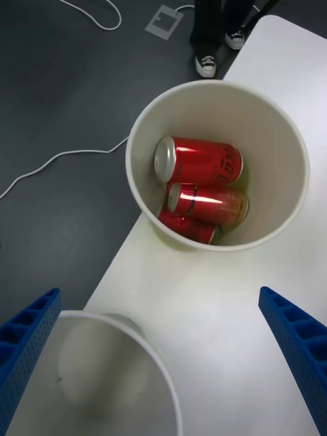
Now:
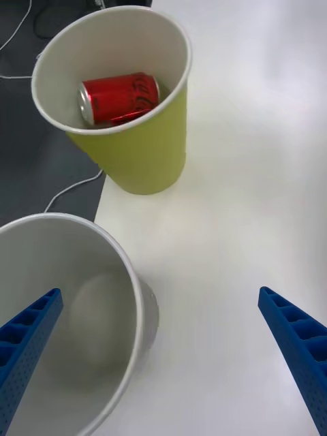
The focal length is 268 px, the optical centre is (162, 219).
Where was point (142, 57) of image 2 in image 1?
[241, 134]
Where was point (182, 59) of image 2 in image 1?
[290, 179]
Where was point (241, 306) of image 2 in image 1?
[227, 399]
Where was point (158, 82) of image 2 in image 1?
[243, 161]
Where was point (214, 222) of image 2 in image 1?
[232, 307]
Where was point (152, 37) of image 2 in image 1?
[266, 130]
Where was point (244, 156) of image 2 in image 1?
[281, 250]
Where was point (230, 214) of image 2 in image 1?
[248, 305]
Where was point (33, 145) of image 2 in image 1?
[52, 87]
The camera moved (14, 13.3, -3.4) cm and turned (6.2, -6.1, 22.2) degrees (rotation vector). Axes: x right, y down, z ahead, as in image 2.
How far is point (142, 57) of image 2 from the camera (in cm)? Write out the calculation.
Match in image 1: (241, 134)
Lens distortion: small
Without the rotation = (241, 134) rotated by (-6.2, 6.1, -22.2) degrees = (236, 134)
Disparity in x = 236 - 142 = 94 px
Pixels from centre = 236 - 162 = 74 px
Depth = (focal length * move right - pixels from centre * move ahead) / disparity = (268 * 14 - 74 * (-3.4)) / 94 = (3752 - (-251.6)) / 94 = 4003.6 / 94 = 42.6 cm
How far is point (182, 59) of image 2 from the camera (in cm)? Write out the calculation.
Match in image 1: (290, 179)
Lens distortion: small
Without the rotation = (290, 179) rotated by (-6.2, 6.1, -22.2) degrees = (303, 154)
Disparity in x = 303 - 182 = 121 px
Pixels from centre = 303 - 162 = 141 px
Depth = (focal length * move right - pixels from centre * move ahead) / disparity = (268 * 14 - 141 * (-3.4)) / 121 = (3752 - (-479.4)) / 121 = 4231.4 / 121 = 35.0 cm
